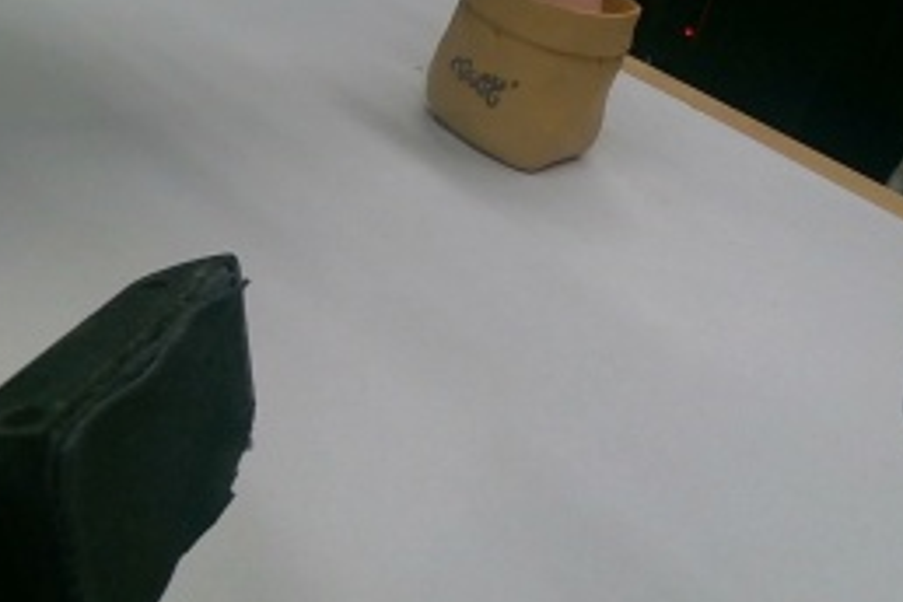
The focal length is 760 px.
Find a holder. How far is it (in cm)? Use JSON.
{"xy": [526, 64], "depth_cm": 31.8}
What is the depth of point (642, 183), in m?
0.369
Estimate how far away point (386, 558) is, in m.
0.171
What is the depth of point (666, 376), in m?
0.249
